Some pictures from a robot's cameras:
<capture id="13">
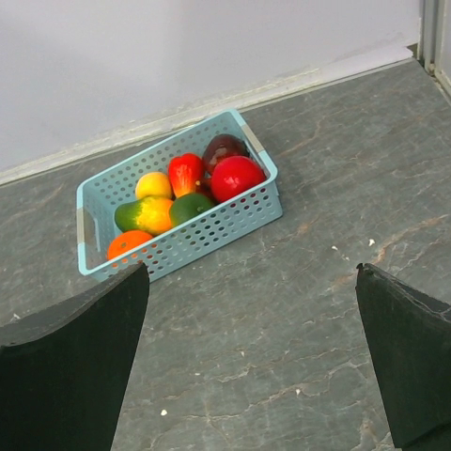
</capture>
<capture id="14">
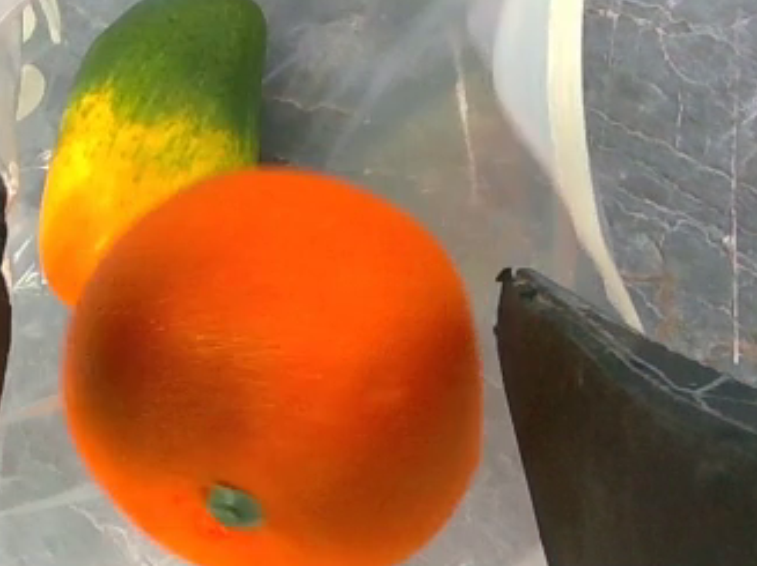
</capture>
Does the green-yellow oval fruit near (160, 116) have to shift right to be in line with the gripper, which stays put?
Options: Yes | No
Yes
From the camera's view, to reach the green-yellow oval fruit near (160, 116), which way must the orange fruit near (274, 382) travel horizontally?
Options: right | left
left
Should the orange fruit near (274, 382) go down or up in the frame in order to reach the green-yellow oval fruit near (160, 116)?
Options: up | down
up
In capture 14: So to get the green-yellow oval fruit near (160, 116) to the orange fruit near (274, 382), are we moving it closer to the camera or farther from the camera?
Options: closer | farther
closer
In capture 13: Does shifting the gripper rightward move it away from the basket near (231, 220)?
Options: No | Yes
Yes
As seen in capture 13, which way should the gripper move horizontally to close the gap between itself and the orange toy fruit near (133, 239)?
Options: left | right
left
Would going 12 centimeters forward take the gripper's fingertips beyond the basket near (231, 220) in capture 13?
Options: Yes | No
No
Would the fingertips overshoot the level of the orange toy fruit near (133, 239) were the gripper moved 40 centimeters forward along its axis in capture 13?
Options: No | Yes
Yes
